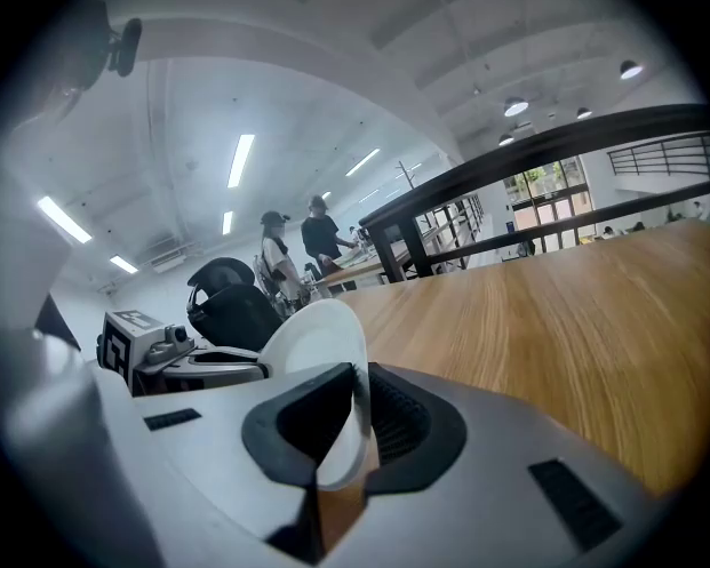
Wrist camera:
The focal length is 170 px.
> When you look at this picture and think about how far things are from the camera, which would you say is nearer, point (x=337, y=376) or point (x=444, y=394)?
point (x=444, y=394)
> Taking depth into account, what's the distance between point (x=337, y=376) and point (x=231, y=319)? Measure in cm. Leave out the unit.
59.7
> Would you say point (x=216, y=292) lies more than 100 centimeters from where the camera is? Write 1 for yes and 0 for no.
0
> Check which of point (x=231, y=319) and point (x=505, y=197) is farther from the camera.
point (x=505, y=197)
> For this photo, is point (x=309, y=391) or point (x=389, y=324) closer to the camera?
point (x=309, y=391)
> what is distance between point (x=216, y=292) and point (x=389, y=324)
Measure in cm. Leave out the unit.
62.4
> Using depth, how far is point (x=309, y=391) from point (x=444, y=394)? Measure in cm. Leave out the unit.
6.4
